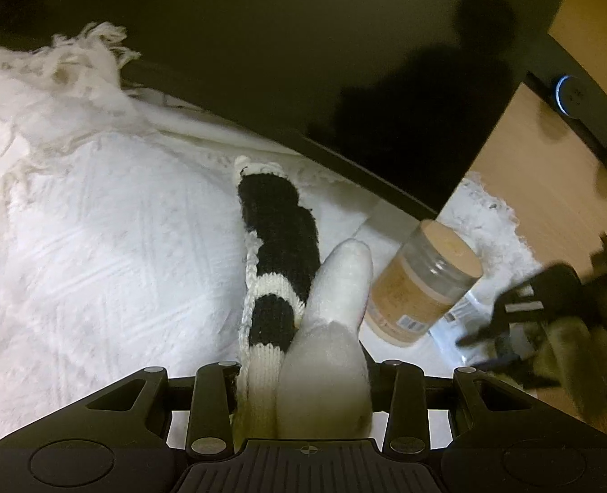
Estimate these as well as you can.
Between the white textured blanket at (81, 249) and the black-and-white striped knit sock at (278, 257), the nearer to the camera turns out to be the black-and-white striped knit sock.
From the viewpoint of this photo, the wooden tabletop at (527, 158) is 0.394m away.
Between the plain white sock at (329, 351) and the spot at (95, 266), the one that comes first in depth is the plain white sock at (329, 351).
Taking depth into account, the wooden tabletop at (527, 158) and the black-and-white striped knit sock at (278, 257) are 0.448m apart.
Along the camera's viewing axis, the spot at (206, 120) is 0.333m out.
The range from the camera to the large dark screen at (307, 60) is 0.277m.
